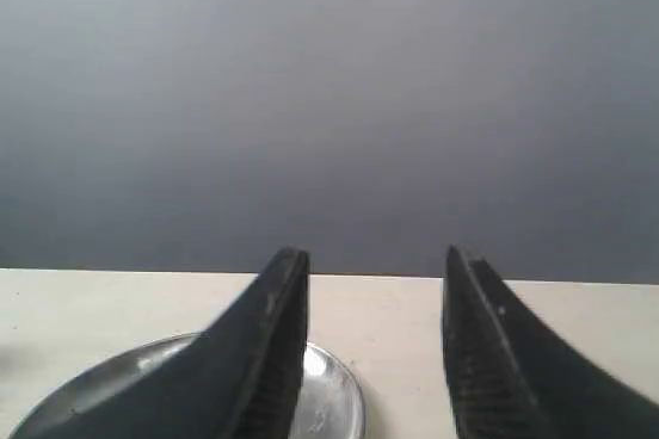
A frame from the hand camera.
In gripper terms, how much left/right and up/down until the tool tip points at the plate at column 328, row 396? Reply in plain English. -> Move 0.038 m left and 0.297 m down to align with the plate at column 328, row 396.
Camera-to-plate at column 328, row 396 range? Reply in plain English. -> 0.481 m from the camera.
